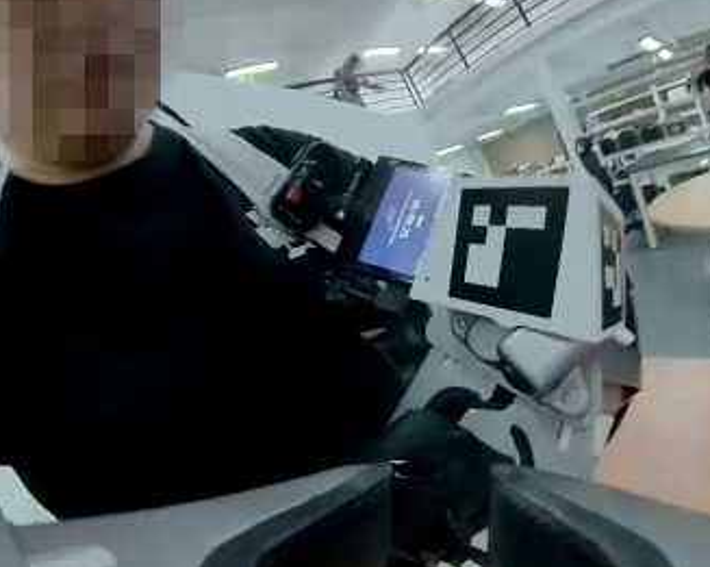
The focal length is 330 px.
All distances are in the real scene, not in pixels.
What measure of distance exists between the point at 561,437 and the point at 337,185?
0.260 meters

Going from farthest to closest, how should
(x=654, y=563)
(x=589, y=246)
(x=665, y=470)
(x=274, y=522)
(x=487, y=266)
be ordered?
(x=665, y=470) → (x=487, y=266) → (x=589, y=246) → (x=274, y=522) → (x=654, y=563)

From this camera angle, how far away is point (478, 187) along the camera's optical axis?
0.130 metres

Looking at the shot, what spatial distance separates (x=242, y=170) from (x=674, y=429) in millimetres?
645

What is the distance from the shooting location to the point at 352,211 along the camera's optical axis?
11.25 inches

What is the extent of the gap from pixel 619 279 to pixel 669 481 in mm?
416

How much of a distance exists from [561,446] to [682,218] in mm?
1387

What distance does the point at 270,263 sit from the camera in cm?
26.3

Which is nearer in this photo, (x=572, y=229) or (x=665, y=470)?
(x=572, y=229)

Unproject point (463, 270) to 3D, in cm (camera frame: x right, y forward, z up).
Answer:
(4.6, 13.5, 0.6)

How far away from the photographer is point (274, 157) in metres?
0.317

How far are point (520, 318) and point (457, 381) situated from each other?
0.203 feet

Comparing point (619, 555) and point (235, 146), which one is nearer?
point (619, 555)

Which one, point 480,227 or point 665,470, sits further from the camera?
point 665,470

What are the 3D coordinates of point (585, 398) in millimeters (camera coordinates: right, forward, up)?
(87, 101, -45)

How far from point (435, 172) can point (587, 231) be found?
0.193 m

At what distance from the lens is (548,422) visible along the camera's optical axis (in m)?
0.115

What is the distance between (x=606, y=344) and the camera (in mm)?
108

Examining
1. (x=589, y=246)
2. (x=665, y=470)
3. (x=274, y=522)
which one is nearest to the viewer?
(x=274, y=522)

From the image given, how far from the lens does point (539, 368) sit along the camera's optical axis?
0.336ft

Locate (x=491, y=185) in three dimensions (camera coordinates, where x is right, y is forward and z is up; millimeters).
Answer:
(55, 125, 41)

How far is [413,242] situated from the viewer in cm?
25.7

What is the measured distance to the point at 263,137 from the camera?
0.331 m
